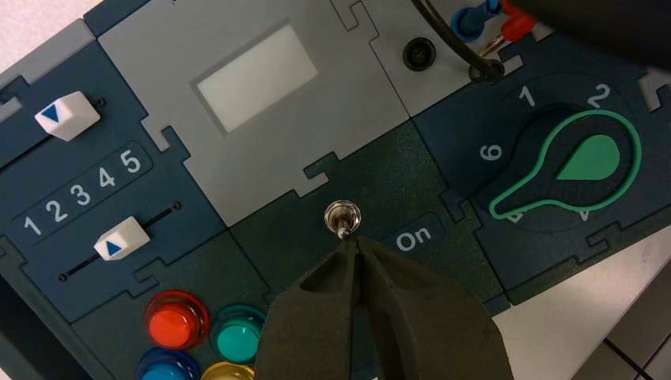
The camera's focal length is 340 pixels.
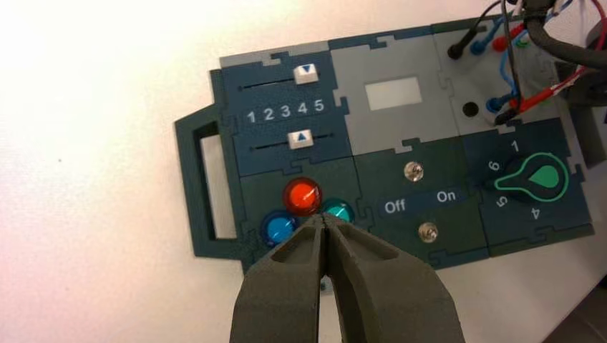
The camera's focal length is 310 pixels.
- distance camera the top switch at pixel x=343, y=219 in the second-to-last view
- approximately 6.3 in
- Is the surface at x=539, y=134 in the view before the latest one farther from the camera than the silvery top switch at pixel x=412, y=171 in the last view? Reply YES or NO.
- NO
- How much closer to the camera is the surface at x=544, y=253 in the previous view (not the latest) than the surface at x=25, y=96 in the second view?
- 7.1 in
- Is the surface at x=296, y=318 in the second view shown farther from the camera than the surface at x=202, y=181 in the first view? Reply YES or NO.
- NO
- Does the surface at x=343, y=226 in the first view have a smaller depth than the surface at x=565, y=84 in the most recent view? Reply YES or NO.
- YES
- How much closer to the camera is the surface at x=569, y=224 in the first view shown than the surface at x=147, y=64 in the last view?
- 7.7 in
